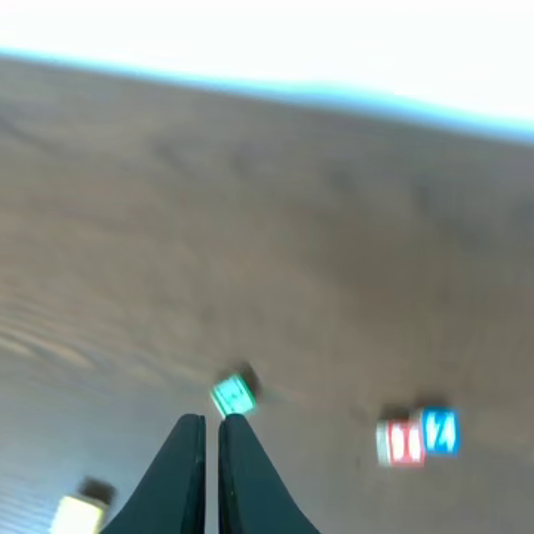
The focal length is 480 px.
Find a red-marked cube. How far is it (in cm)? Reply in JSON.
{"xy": [401, 444], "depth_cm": 40.6}
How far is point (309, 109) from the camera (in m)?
0.545
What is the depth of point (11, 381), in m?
0.453
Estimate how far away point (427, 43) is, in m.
0.488
